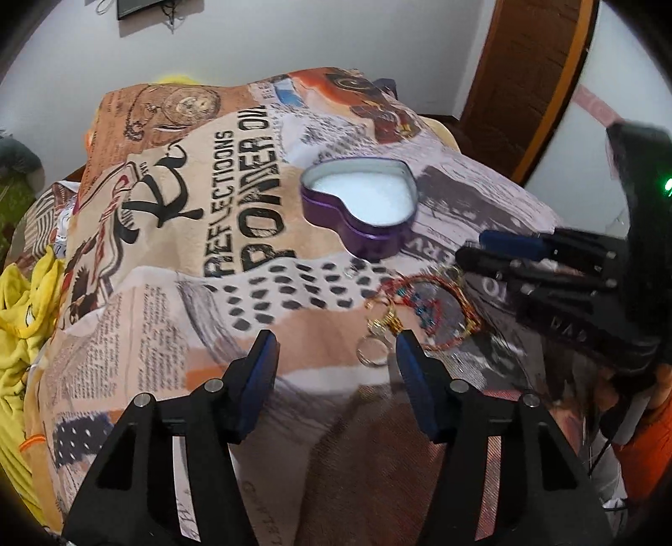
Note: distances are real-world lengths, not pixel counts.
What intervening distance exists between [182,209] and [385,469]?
0.245 metres

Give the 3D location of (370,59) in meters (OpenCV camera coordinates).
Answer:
(0.199, -1.250, 1.140)

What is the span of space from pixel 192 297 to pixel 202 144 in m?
0.208

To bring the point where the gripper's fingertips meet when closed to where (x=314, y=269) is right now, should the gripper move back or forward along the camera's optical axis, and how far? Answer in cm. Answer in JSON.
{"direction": "forward", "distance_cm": 5.3}

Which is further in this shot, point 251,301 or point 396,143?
point 396,143

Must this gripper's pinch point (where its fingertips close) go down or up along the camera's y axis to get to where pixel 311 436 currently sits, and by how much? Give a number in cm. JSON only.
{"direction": "down", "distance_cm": 3.6}

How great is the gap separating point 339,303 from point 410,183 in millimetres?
118

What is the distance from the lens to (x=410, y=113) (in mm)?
438

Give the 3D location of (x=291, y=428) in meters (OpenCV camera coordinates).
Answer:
(-0.019, 0.067, 0.094)

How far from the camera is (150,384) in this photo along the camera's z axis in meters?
0.091

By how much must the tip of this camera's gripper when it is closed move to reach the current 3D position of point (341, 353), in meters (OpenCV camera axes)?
(0.003, 0.011, 0.008)

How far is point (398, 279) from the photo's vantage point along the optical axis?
179 millimetres

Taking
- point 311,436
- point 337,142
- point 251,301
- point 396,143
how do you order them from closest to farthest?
point 311,436
point 251,301
point 337,142
point 396,143

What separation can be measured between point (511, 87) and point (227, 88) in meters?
1.800

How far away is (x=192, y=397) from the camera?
0.217ft

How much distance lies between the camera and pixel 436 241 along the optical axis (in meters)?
0.201

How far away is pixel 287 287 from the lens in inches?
6.19

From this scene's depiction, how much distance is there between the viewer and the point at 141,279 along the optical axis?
0.417ft

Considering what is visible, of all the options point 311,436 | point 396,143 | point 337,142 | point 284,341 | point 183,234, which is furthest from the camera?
point 396,143

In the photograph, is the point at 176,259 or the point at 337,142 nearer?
the point at 176,259

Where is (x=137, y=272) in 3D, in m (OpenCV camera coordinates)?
(-0.128, 0.001, 0.130)

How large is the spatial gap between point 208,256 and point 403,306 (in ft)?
0.463

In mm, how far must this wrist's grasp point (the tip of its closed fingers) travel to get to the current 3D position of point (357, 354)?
21

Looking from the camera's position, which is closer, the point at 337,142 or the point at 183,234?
the point at 183,234

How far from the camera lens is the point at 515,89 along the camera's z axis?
43.96 inches

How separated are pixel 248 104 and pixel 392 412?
57.2cm

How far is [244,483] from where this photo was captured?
7.5 centimetres
